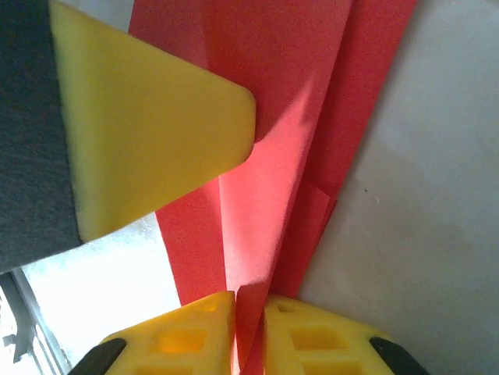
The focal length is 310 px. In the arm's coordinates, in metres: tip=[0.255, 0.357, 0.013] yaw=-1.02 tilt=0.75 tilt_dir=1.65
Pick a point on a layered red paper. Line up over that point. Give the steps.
Layered red paper: pixel (266, 210)
Spot straight below the gripper: (251, 306)
Gap right in the picture ≈ 0.008 m
Gap up in the picture ≈ 0.032 m
Picture right, in the arm's axes = (cos(yaw), sin(yaw)) = (cos(-1.02), sin(-1.02)) = (0.523, -0.852)
Picture up, in the arm's axes = (-sin(yaw), cos(yaw)) = (0.852, 0.523)
Move = gap right × picture right + gap up × picture up = 0.008 × (0.523, -0.852) + 0.032 × (0.852, 0.523) = (0.031, 0.010) m
New position = tip + move = (0.255, 0.357) + (0.031, 0.010) = (0.286, 0.367) m
Distance to move = √(0.031² + 0.010²) = 0.033 m
Lined up already (within 0.02 m)? 0.033 ≥ 0.02, so no
